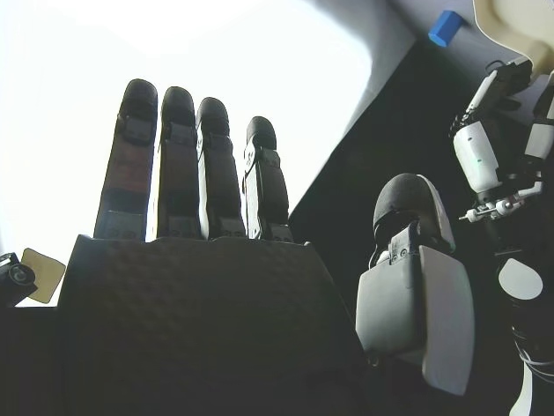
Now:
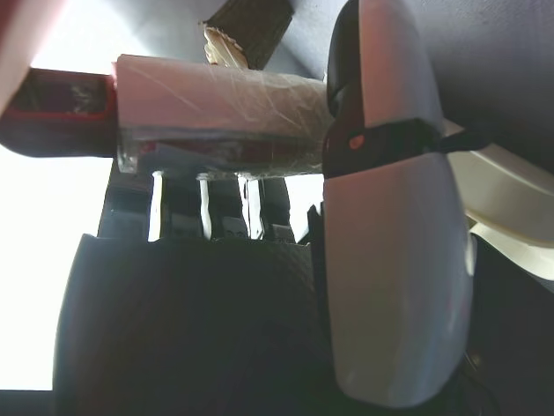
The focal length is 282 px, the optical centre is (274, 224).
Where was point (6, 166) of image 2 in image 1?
[71, 59]
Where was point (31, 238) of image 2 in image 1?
[100, 138]
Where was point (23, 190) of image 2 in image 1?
[89, 86]
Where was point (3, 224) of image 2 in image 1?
[73, 124]
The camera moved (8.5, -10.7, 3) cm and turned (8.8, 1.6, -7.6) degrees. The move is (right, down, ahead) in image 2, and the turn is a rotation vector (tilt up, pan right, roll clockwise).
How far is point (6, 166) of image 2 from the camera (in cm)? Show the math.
Match in image 1: (71, 59)
Lens distortion: too large to triangulate
Estimated depth ~ 30.5 cm
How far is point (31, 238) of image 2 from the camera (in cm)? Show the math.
Match in image 1: (100, 138)
Lens distortion: too large to triangulate
Estimated depth ~ 35.1 cm
